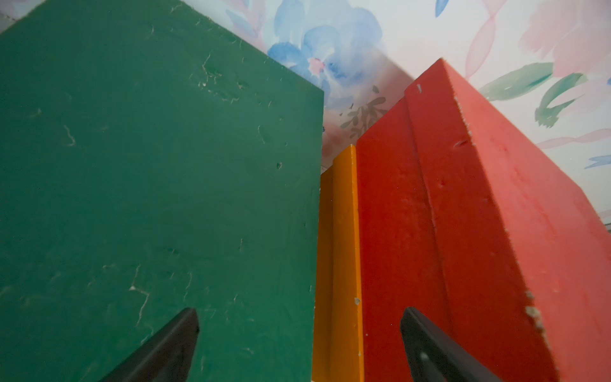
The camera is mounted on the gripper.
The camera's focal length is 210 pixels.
Measure the point at 549,22 to the point at 378,121, straight line. Use m.

0.190

Relative to the camera, is the point at 491,135 farther off than the point at 549,22?

No

distance from camera to the point at 378,121? Use m.

0.249

How far away does the point at 387,212 sit from the point where this was shot? Use m.

0.197

Give me the depth of the point at 312,260. Use m.

0.185

